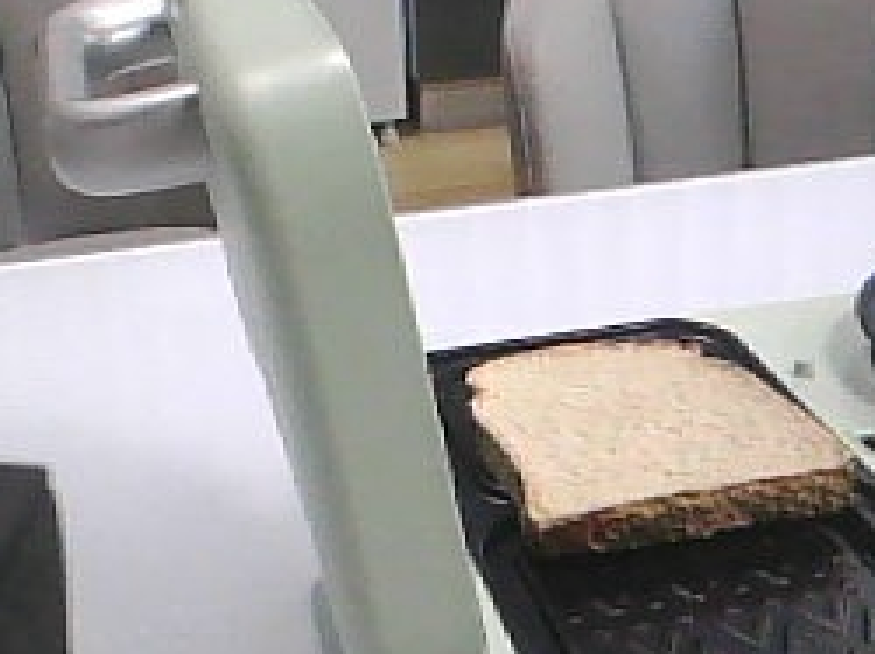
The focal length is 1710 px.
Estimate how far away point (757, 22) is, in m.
1.514
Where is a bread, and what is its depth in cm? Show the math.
Location: (621, 442)
Edge pixels: (488, 460), (810, 416)
Size in the image = sqrt((810 - 488)**2 + (460 - 416)**2) = 325 px
Actual size ~ 10.7 cm
Depth = focal length * actual size / size in the image = 1710 * 10.7 / 325 = 56.3 cm
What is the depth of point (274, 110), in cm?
36.5
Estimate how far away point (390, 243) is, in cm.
36.6
